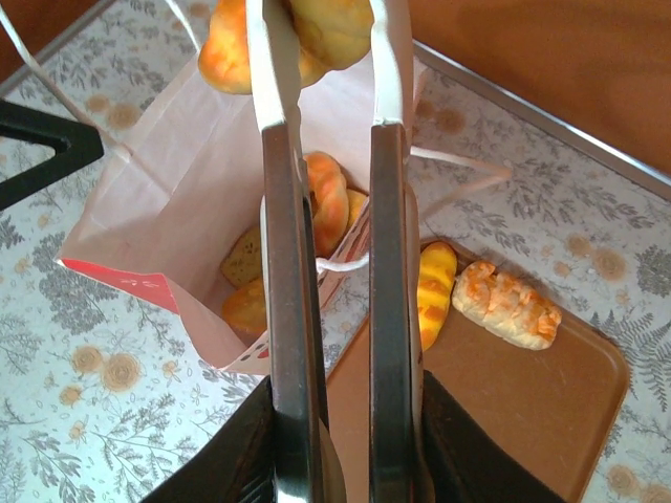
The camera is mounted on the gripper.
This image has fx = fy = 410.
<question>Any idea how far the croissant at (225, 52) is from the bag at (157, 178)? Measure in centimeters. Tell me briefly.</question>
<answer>Somewhere around 14 cm.</answer>
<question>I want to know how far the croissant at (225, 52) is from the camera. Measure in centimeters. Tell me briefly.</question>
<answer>14 cm.</answer>
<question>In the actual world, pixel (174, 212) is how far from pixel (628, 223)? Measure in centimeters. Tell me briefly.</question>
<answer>Roughly 52 cm.</answer>
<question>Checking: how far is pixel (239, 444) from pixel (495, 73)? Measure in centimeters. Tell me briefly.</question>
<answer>It's about 62 cm.</answer>
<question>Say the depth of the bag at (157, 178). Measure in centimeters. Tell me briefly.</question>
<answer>25 cm from the camera.</answer>
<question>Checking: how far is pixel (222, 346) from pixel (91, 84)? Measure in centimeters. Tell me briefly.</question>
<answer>It's about 51 cm.</answer>
